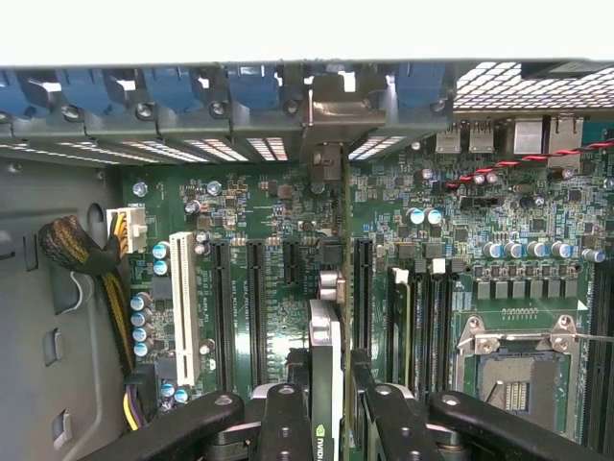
Distance between the green board seen at (268, 206) and the spot at pixel (179, 142) please
Tell me briefly. Answer: Around 0.093 m.
Estimate the distance between the camera and the green board seen at (268, 206). Tell me briefly. Answer: Roughly 0.217 m.
Tell me the distance from the viewpoint to the spot at pixel (129, 135). Tell me briefly. Answer: The camera is 0.111 m from the spot at pixel (129, 135).
I want to know how far the spot at pixel (179, 142) is from the camera. Tell me briefly. Answer: 0.127 m or so.
If I'm looking through this camera, how far away is the spot at pixel (479, 318)? Tell me briefly. Answer: It's roughly 0.225 m from the lens.
distance from camera to the spot at pixel (411, 290)? Tell me briefly. Answer: Approximately 0.220 m.
